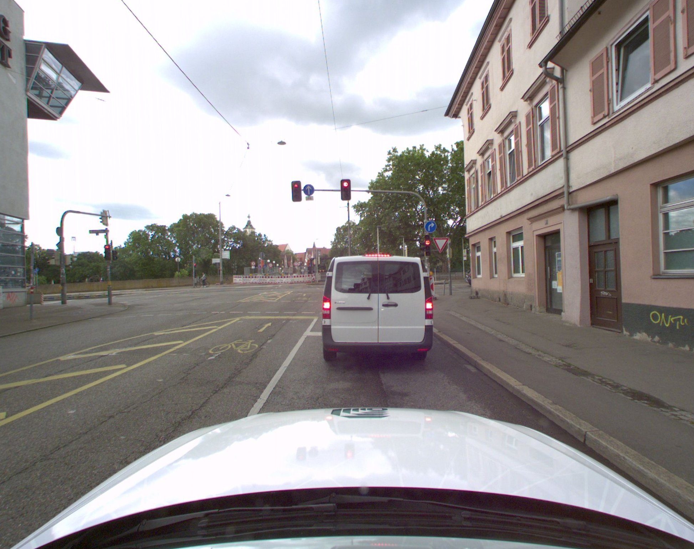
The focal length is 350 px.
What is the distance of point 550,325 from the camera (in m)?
9.02

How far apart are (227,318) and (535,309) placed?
33.9ft

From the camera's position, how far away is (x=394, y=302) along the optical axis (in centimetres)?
556

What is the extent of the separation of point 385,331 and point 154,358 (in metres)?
4.38

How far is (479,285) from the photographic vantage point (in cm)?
1751

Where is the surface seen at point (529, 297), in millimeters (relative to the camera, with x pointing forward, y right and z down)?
(11831, 6327, 798)

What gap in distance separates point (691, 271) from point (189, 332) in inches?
431

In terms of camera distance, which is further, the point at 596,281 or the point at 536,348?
the point at 596,281

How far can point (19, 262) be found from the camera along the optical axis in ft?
69.3

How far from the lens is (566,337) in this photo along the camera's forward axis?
24.8 feet

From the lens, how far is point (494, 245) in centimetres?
1583

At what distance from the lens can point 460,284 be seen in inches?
1170

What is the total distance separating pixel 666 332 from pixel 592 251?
2.91 meters

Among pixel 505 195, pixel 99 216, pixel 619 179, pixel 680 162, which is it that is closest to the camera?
pixel 680 162

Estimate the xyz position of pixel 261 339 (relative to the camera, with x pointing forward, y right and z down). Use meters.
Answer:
(8.25, -2.01, 1.52)

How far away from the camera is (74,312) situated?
1598cm

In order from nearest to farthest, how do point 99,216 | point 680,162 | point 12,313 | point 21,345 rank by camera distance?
point 680,162 < point 21,345 < point 12,313 < point 99,216

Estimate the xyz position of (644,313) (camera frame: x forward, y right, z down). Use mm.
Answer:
(6905, 6061, 791)

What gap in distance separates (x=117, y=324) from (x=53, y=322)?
3.73 m

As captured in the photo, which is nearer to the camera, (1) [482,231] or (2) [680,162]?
(2) [680,162]

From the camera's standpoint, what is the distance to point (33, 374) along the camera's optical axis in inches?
223

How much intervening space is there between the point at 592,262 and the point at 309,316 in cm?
851

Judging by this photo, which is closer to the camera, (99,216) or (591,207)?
(591,207)
